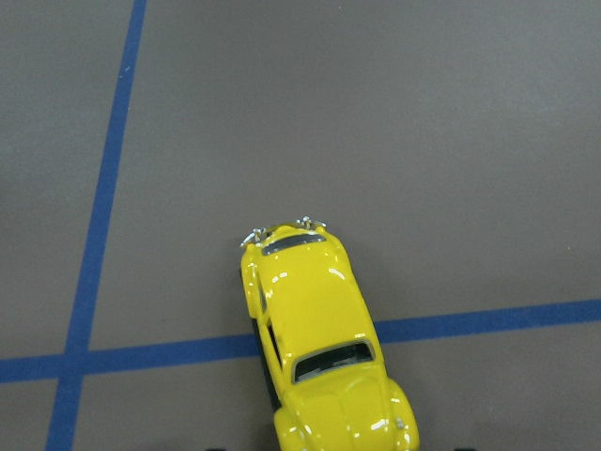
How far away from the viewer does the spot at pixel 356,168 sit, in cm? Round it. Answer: approx. 23 centimetres
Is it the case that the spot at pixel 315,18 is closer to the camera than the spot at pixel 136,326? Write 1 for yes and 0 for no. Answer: 0
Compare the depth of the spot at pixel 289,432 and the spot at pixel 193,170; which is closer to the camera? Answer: the spot at pixel 289,432
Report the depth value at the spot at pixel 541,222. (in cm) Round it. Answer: approx. 21 centimetres
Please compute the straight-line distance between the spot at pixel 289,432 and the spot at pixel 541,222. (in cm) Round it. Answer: approx. 16 centimetres
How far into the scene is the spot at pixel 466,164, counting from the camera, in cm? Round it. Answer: approx. 23 centimetres
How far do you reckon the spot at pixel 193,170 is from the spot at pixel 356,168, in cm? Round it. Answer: approx. 9 centimetres
